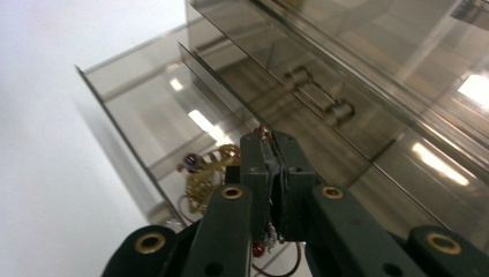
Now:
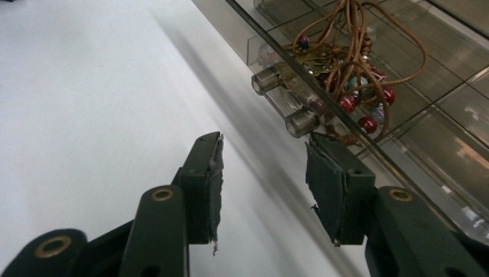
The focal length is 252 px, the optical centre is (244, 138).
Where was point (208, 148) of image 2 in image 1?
on the gripper
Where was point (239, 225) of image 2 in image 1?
out of view
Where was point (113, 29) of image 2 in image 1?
[50, 112]
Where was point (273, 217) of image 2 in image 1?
out of view
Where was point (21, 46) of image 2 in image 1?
out of view
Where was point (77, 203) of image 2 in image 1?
out of view
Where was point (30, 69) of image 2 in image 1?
out of view
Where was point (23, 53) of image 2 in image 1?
out of view
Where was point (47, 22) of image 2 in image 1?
out of view
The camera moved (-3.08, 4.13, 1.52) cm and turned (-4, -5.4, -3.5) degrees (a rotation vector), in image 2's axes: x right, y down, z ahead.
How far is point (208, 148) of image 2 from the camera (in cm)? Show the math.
Match in image 1: it moves with the camera, so can't triangulate
Estimated depth ≈ 8.8 cm
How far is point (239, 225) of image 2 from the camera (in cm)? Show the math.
Match in image 1: out of view, so can't triangulate
Estimated depth ≈ 12.9 cm
